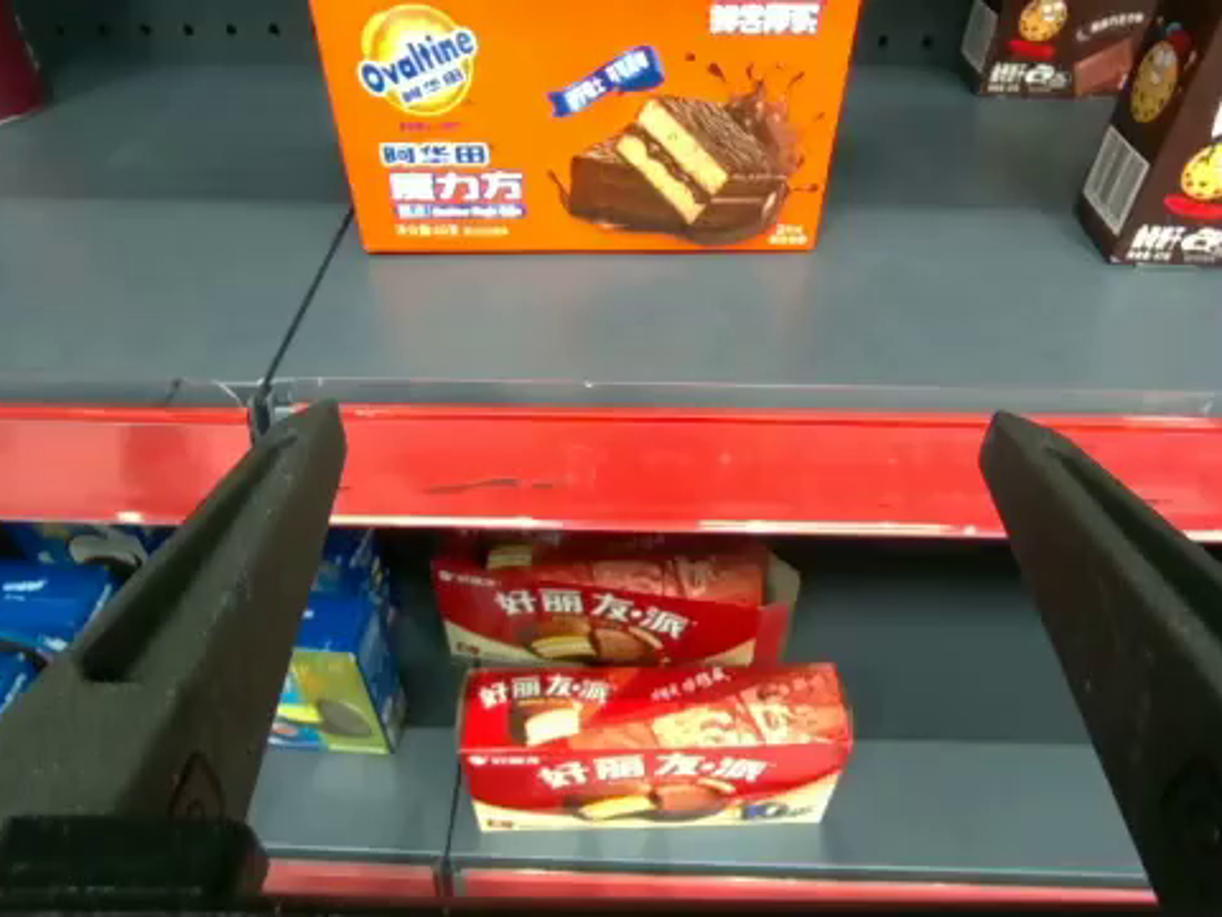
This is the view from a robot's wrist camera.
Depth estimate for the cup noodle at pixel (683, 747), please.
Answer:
49.6 centimeters
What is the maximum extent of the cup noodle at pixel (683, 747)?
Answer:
23.3 centimeters
